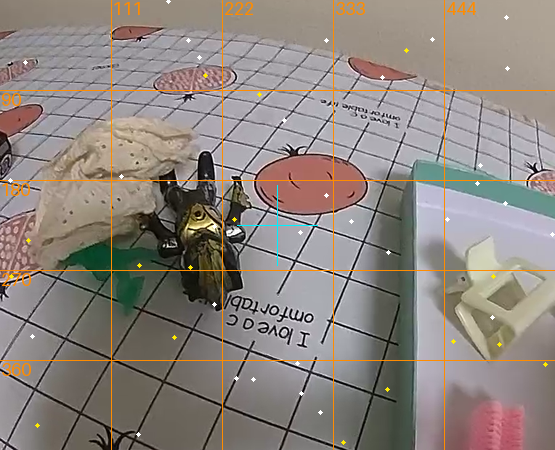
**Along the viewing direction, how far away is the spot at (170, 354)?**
about 19 cm

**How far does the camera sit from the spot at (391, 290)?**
about 22 cm

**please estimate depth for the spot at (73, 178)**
about 22 cm

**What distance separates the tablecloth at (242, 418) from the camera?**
about 17 cm

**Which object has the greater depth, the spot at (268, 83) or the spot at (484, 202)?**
the spot at (268, 83)

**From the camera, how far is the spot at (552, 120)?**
about 43 cm

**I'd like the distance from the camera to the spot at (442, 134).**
about 34 cm

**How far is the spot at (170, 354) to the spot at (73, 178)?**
about 11 cm

